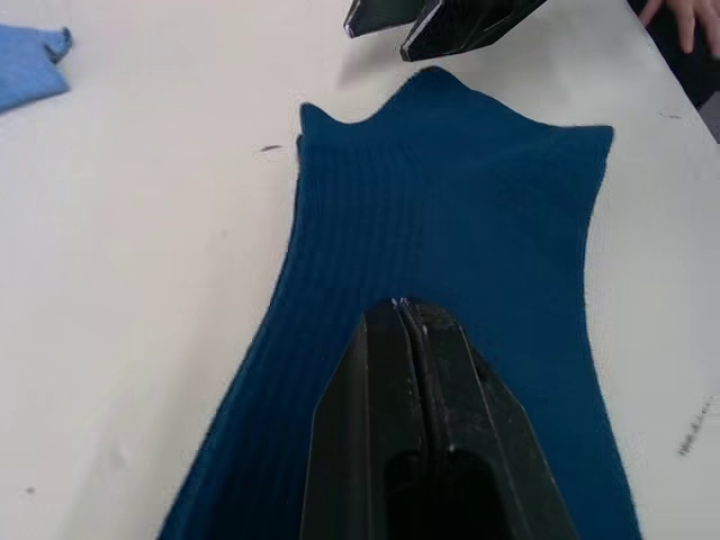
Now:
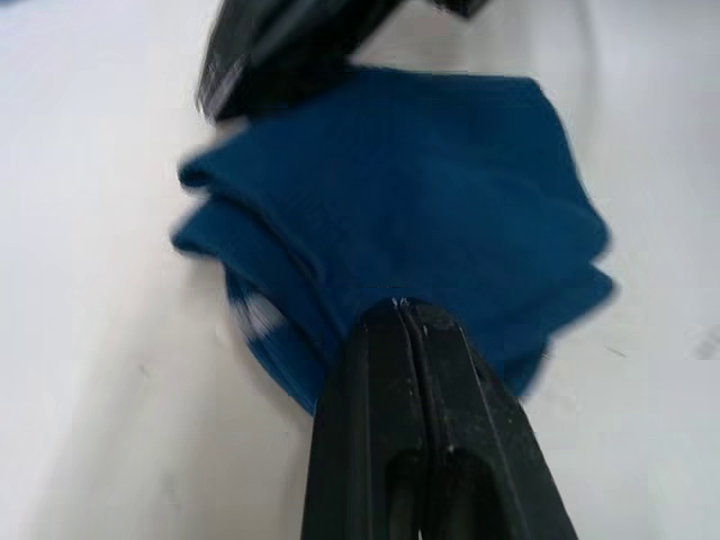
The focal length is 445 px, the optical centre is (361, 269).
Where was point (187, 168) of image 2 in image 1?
moved
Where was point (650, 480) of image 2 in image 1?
out of view
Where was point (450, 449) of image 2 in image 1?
on the gripper
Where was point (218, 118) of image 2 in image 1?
moved
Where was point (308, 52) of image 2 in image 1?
moved
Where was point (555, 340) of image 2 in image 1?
hidden
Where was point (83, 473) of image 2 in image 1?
out of view
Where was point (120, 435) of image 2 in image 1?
out of view
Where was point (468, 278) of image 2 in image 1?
hidden
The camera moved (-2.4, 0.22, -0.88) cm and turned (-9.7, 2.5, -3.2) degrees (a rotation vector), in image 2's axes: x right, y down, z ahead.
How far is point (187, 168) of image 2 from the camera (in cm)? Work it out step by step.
Match in image 1: it moved, so can't triangulate
Depth by eye: about 10.7 cm
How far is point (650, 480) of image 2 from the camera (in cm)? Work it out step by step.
Match in image 1: out of view, so can't triangulate
Depth by eye: about 9.3 cm
